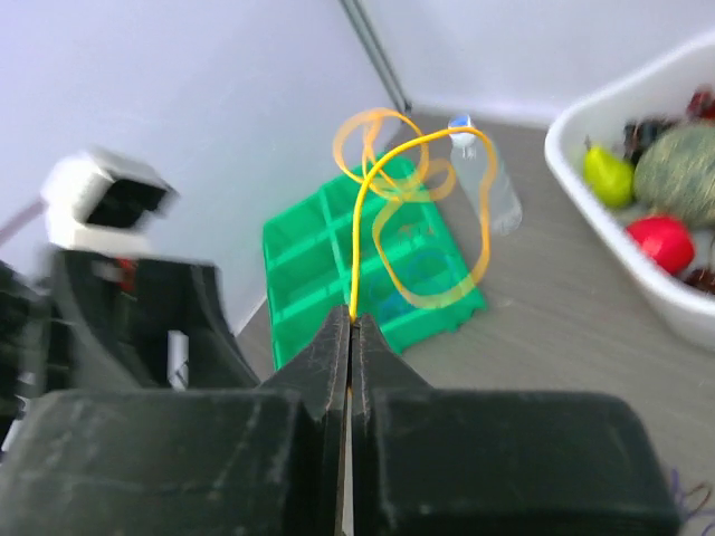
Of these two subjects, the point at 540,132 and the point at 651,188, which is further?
the point at 540,132

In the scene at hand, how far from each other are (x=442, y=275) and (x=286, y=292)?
0.306 meters

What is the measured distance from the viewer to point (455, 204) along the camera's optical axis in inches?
29.44

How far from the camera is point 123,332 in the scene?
25.2 centimetres

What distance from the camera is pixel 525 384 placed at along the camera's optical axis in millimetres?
543

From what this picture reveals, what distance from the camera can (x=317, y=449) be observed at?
0.050 m

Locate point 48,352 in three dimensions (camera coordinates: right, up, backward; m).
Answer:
(-0.152, -0.042, -0.212)

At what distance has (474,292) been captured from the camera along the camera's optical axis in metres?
0.605

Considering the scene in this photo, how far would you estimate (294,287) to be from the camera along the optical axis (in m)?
0.826

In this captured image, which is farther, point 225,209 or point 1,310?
point 225,209

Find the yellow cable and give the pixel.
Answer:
(416, 213)

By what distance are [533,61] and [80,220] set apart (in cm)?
71.6

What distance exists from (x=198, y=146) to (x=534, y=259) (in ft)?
1.899

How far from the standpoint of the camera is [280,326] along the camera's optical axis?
704 millimetres

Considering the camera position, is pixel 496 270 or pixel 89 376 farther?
pixel 496 270

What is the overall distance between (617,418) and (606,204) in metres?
0.628

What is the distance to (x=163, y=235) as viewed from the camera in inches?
30.09

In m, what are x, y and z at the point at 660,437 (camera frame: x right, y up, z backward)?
(0.315, -0.177, -0.451)
